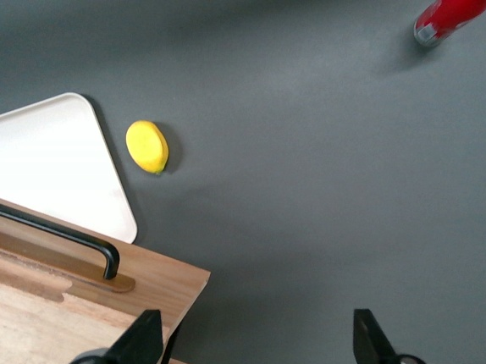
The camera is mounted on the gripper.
(1) Exercise: find the lateral displacement from the fingertips to the handle at pixel <63, 235>. Reply in plain English.
Solution: The off-center distance of the handle at pixel <63, 235> from the gripper centerline is 17.7 cm left.
(2) Would moving the gripper 30 cm in its pointing direction leave it still before the handle at pixel <63, 235>? Write 1 for yes and 0 for no.
Solution: 0
